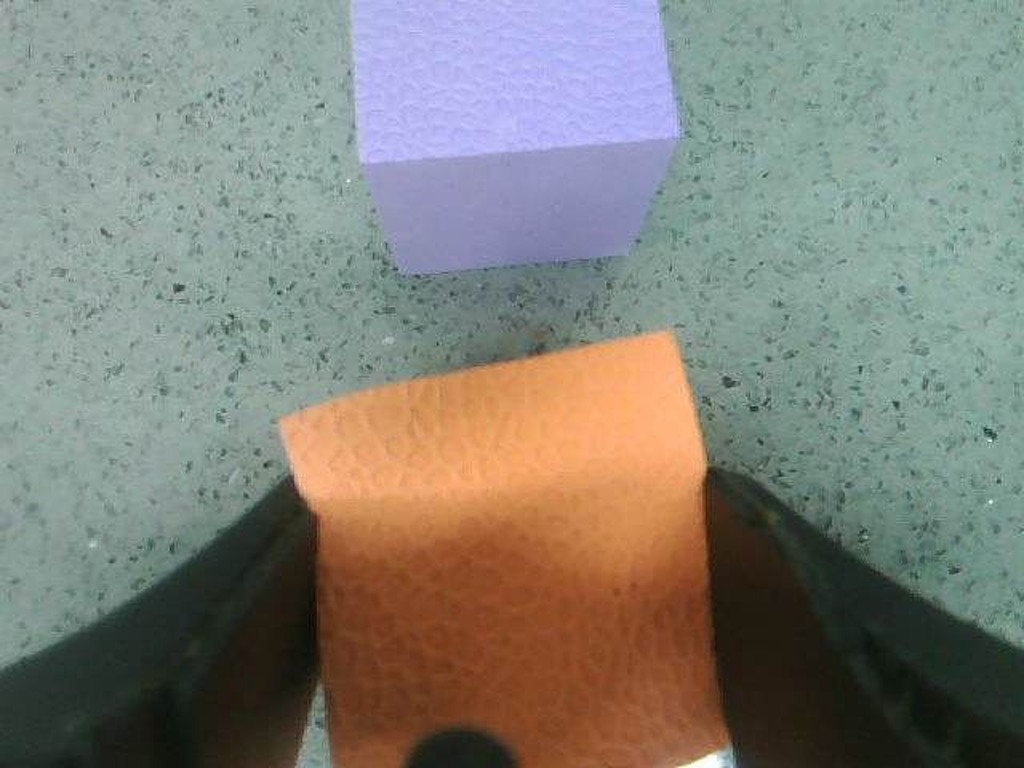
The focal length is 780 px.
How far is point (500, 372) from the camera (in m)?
0.112
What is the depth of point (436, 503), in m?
0.105
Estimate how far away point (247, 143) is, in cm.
20.9
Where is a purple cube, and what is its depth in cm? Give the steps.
Pixel: (517, 119)
Opposite edges: (359, 138), (677, 122)
Size in pixels = √((677 − 359)² + (138 − 122)²) = 318 px
Physical size ≈ 5.8 cm
Distance from the camera = focal length × physical size ÷ size in pixels = 780 × 5.8 ÷ 318 = 14.2 cm
